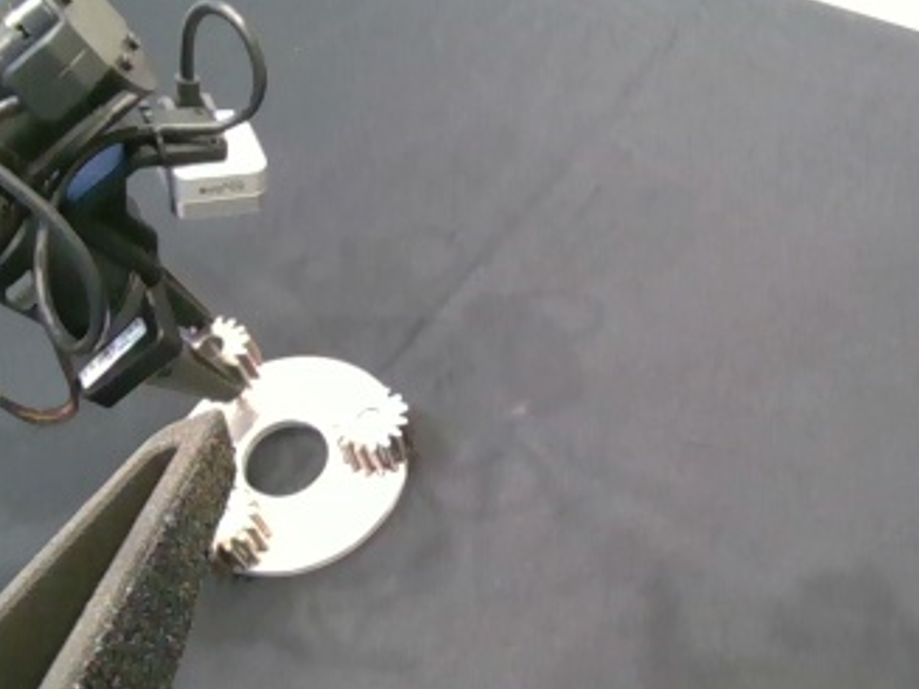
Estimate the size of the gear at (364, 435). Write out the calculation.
True size ≈ 3.7 cm
Endpoints: (338, 438), (405, 432)
Size in pixels = sqrt((405 - 338)^2 + (438 - 432)^2) = 67 px
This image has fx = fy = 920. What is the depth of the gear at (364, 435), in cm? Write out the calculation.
Distance from the camera = focal length * true size / size in pixels = 920 * 3.7 / 67 = 50.8 cm
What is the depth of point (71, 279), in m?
0.367
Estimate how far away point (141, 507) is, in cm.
10.5
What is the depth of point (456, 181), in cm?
61.9
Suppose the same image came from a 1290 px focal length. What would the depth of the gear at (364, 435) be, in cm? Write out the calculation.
Distance from the camera = focal length * true size / size in pixels = 1290 * 3.7 / 67 = 71.2 cm
